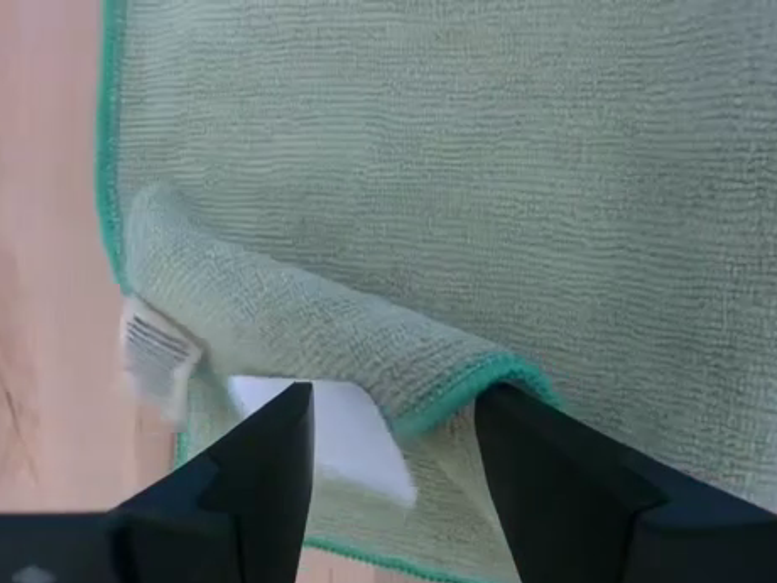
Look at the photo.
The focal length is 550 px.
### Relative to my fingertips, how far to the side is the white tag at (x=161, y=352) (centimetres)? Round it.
6 centimetres left

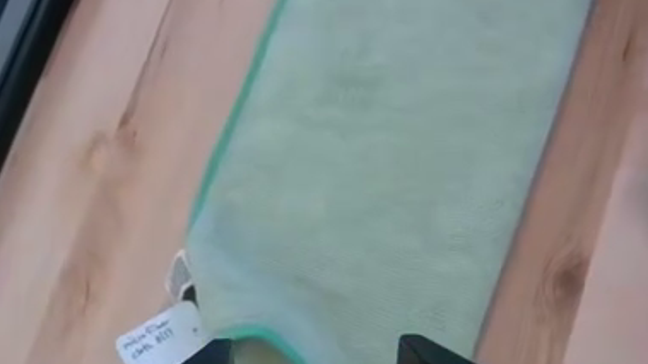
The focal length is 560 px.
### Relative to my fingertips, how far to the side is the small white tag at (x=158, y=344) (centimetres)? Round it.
7 centimetres left

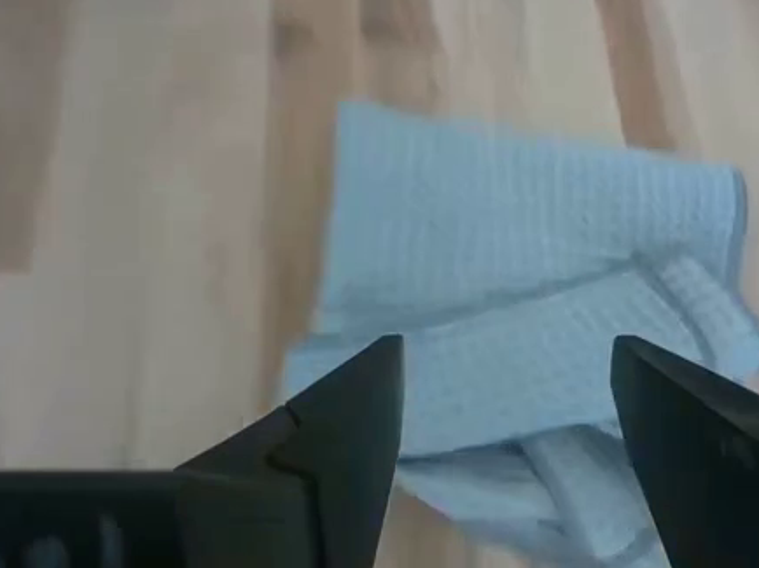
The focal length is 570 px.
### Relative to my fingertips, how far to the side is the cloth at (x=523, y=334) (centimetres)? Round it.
2 centimetres right

